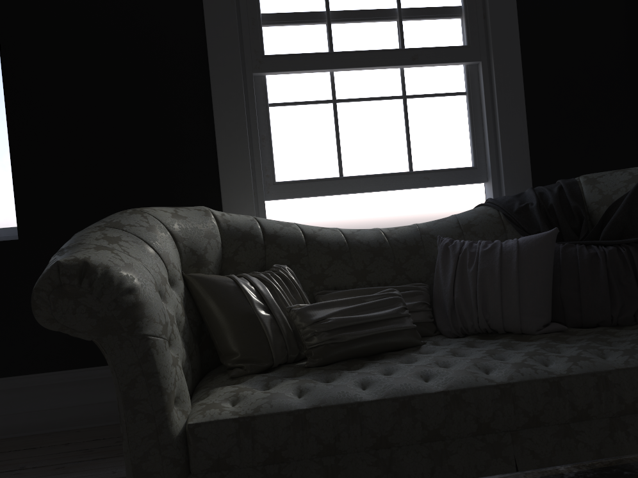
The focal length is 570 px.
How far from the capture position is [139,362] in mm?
1621

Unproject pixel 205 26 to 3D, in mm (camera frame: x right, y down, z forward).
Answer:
(-627, -1179, 3168)

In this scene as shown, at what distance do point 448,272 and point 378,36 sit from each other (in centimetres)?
157

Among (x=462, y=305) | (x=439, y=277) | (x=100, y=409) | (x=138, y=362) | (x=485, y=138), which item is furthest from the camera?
(x=485, y=138)

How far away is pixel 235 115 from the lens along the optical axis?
3.18 metres

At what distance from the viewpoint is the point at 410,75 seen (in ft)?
11.3

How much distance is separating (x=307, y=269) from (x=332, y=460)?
1.08m

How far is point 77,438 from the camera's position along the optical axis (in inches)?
117

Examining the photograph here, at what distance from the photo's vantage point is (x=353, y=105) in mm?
3385

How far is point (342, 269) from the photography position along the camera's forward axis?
267 centimetres

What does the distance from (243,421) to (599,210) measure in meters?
1.96

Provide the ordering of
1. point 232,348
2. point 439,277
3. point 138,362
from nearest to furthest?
point 138,362, point 232,348, point 439,277

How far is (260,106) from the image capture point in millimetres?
3285

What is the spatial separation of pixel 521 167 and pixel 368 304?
1.67m

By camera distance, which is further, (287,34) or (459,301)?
(287,34)

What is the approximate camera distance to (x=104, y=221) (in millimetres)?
2113

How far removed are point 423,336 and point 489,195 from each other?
131 cm

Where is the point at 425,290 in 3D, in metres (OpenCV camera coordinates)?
(0.49, 0.24, 2.60)

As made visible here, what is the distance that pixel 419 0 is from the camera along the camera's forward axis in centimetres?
340

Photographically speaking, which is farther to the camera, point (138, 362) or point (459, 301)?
point (459, 301)

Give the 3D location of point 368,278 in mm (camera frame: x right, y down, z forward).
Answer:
(234, 188, 2678)

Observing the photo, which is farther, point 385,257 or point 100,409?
point 100,409

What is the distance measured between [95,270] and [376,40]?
7.73 ft
